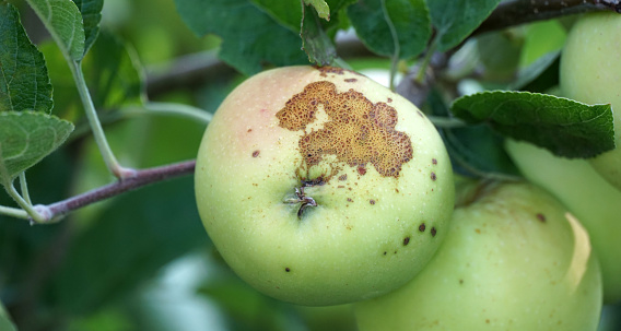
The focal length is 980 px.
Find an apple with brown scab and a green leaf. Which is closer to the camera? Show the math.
Apple with brown scab: pixel (321, 185), depth: about 26.3 cm
Green leaf: pixel (542, 121), depth: about 29.9 cm
Comparison: 26.3 < 29.9
Closer to the camera: apple with brown scab
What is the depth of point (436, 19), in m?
0.323
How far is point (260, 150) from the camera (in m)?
0.266
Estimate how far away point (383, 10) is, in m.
0.320
